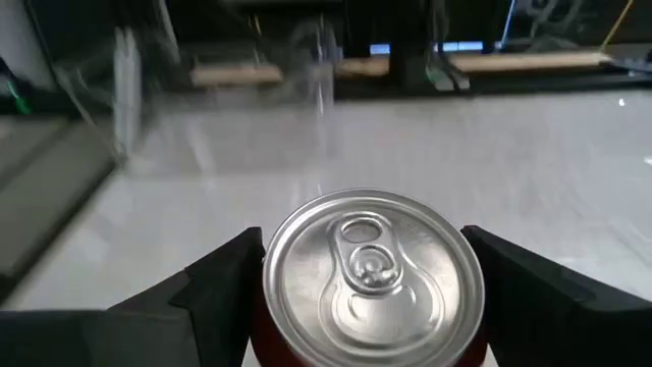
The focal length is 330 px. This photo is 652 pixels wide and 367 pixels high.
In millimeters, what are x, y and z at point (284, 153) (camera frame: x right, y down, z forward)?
(-53, -36, 383)

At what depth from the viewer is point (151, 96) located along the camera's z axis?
44.1 centimetres

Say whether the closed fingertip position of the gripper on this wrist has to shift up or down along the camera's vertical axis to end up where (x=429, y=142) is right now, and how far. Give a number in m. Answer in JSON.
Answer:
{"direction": "up", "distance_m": 0.069}

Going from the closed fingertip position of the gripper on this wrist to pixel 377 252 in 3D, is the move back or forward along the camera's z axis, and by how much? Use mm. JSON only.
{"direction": "back", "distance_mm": 25}

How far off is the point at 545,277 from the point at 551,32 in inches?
144.11

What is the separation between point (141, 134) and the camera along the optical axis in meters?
0.412

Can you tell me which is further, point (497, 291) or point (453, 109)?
point (453, 109)

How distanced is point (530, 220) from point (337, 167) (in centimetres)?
18.7

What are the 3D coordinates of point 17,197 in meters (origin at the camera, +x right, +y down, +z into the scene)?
(-0.325, 0.013, 0.342)

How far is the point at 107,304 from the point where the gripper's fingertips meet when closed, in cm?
22.4

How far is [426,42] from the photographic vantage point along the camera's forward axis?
1.459 feet

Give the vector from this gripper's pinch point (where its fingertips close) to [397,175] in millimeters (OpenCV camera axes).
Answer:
(58, -28, 235)

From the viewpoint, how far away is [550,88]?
0.491m

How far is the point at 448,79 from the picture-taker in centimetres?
49.1

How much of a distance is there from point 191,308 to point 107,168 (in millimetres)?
391

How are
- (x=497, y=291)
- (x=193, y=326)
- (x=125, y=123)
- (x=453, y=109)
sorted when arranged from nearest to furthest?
1. (x=193, y=326)
2. (x=497, y=291)
3. (x=125, y=123)
4. (x=453, y=109)

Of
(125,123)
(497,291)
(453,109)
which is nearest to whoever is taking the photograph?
(497,291)

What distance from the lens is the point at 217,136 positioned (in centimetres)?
41.7

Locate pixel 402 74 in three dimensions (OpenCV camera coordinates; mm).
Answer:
(103, -157, 475)

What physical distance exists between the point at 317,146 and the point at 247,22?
183 mm

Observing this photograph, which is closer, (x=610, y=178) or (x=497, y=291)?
(x=497, y=291)

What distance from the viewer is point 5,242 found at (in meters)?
0.292

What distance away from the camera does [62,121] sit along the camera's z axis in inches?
19.00

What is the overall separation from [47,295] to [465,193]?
0.356 m

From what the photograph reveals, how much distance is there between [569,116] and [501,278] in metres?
0.460

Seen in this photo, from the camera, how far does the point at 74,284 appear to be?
0.251 m

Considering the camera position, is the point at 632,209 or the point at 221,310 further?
the point at 632,209
